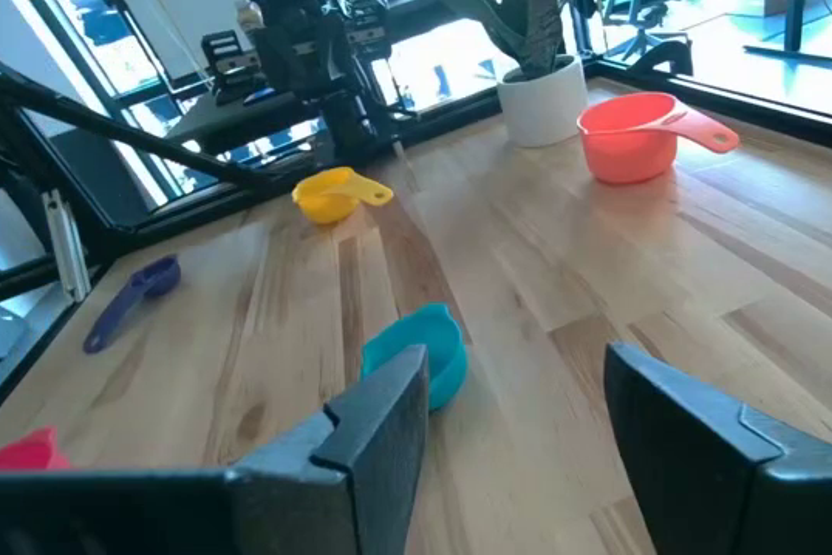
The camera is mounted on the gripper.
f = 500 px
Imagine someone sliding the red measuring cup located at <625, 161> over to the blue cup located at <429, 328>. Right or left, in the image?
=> left
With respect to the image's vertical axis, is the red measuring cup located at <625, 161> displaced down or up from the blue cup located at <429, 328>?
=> up
